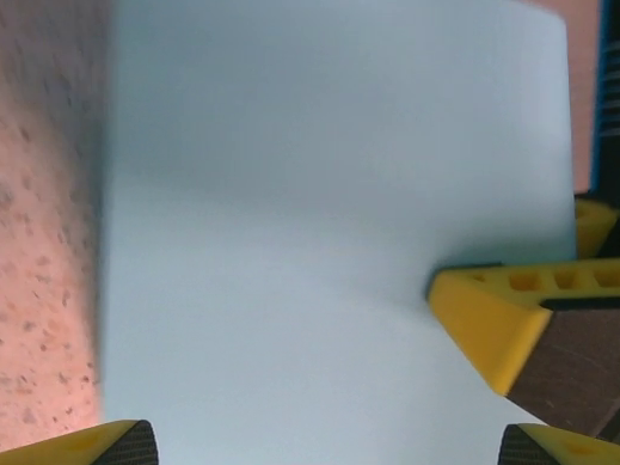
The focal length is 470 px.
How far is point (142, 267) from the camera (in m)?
0.17
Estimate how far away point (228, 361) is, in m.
0.18
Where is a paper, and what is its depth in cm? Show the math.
Position in the image: (318, 146)
Edge pixels: (106, 234), (566, 258)
Size in the image = √((566 - 106)² + (258 - 234)²) = 461 px
Actual size ≈ 16.0 cm
Depth = focal length · actual size / size in the image = 470 · 16.0 / 461 = 16.3 cm
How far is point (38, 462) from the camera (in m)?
0.07
